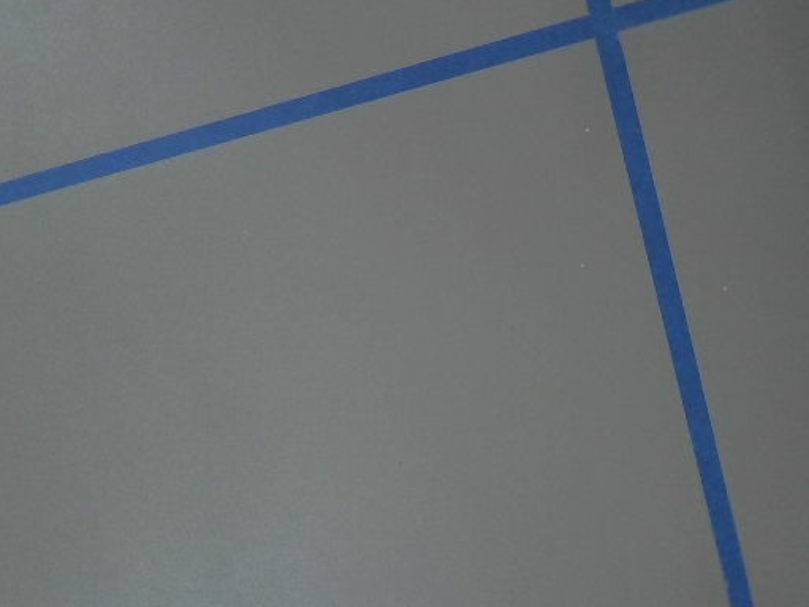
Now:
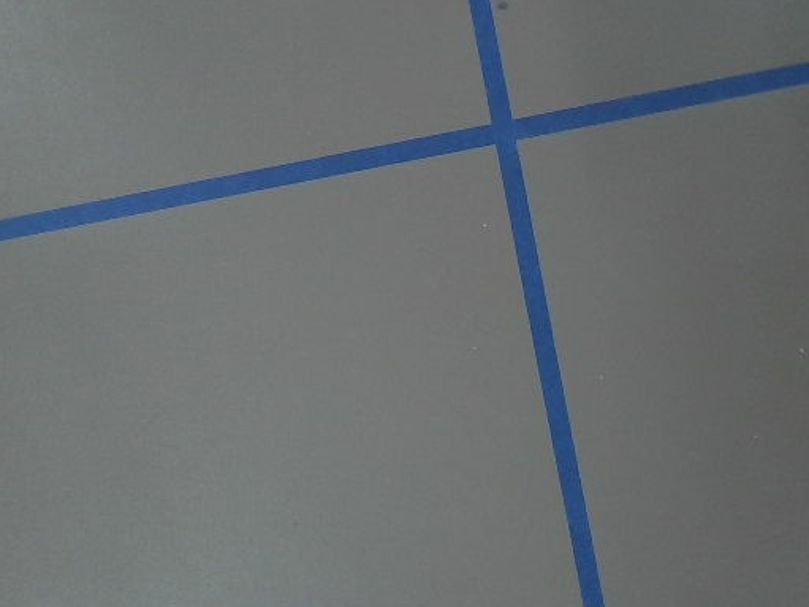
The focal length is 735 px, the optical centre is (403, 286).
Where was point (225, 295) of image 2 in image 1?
[310, 226]
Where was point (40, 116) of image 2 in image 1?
[101, 48]
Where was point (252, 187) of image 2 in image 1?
[330, 108]
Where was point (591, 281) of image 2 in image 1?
[710, 183]
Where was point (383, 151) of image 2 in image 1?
[471, 56]
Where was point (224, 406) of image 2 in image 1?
[317, 344]
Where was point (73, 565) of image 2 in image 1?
[175, 515]
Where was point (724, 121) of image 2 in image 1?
out of view
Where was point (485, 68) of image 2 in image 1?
out of view
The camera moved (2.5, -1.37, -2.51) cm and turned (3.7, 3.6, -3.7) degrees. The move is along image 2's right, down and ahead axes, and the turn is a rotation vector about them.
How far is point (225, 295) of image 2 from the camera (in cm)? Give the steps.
In image 1: (310, 226)
Lens distortion: small
Corrected for the turn = (310, 226) rotated by (-3.7, -3.6, 3.7) degrees = (266, 266)
Disparity in x = 266 - 225 = 41 px
Pixels from centre = 266 - 403 = -137 px
Depth = (focal length · move right - pixels from centre · move ahead) / disparity = (735 · 2.5 - (-137) · (-2.51)) / 41 = (1837.5 - 343.87) / 41 = 1493.63 / 41 = 36.4 cm
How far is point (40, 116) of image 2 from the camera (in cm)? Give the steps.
In image 1: (101, 48)
Lens distortion: small
Corrected for the turn = (101, 48) rotated by (-3.7, -3.6, 3.7) degrees = (67, 73)
Disparity in y = 73 - 116 = -43 px
Pixels from centre = 73 - 286 = -213 px
Depth = (focal length · move down - pixels from centre · move ahead) / disparity = (735 · (-1.37) - (-213) · (-2.51)) / (-43) = (-1006.95 - 534.63) / (-43) = -1541.58 / (-43) = 35.9 cm
